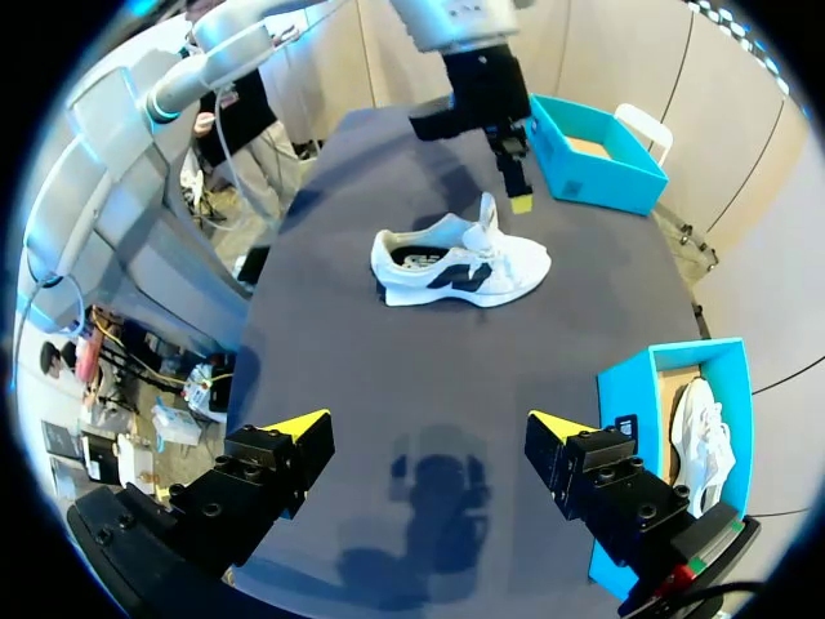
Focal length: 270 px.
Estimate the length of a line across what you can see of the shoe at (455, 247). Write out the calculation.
Real size: about 14.9 cm
Endpoints: (444, 216), (476, 305)
Size in the image = sqrt((476 - 444)^2 + (305 - 216)^2) = 95 px
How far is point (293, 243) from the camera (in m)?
0.525
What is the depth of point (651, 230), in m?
0.507
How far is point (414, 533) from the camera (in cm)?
29.8
